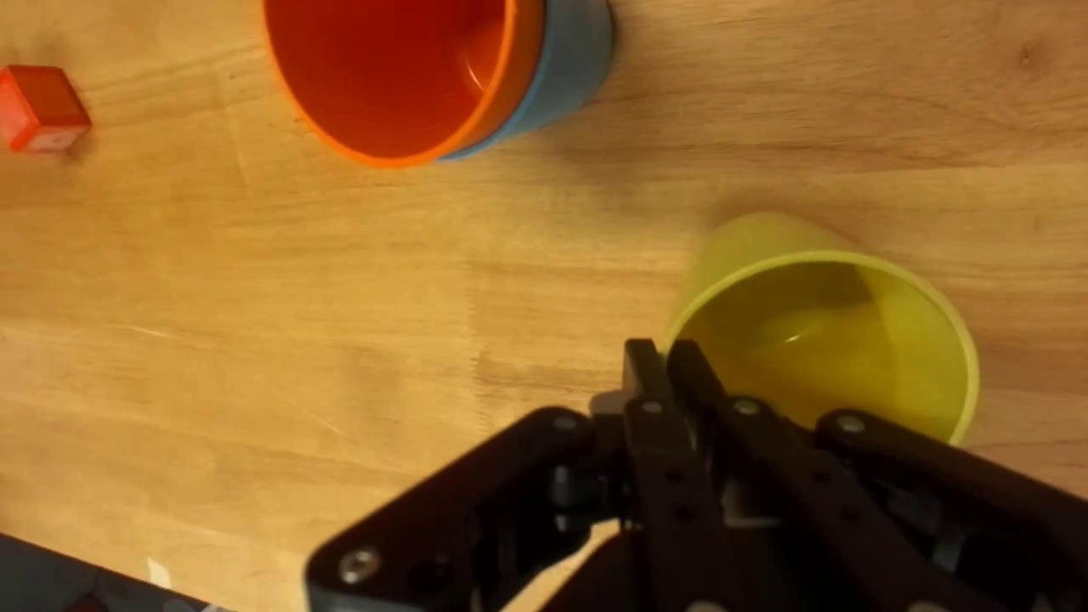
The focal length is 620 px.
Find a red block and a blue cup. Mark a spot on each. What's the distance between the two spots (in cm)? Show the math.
Red block: at (43, 116), depth ≈ 35.0 cm
Blue cup: at (575, 48), depth ≈ 18.6 cm
Difference across the image ≈ 29.2 cm
Depth difference = 35.0 - 18.6 = 16.4 cm
Total distance = √(difference across the image² + depth difference²) = √(29.2² + 16.4²) = 33.5 cm
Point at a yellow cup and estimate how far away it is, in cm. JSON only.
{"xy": [825, 332], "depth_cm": 20.5}
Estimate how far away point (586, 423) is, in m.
0.12
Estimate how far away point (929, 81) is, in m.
0.20
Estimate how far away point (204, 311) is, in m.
0.38
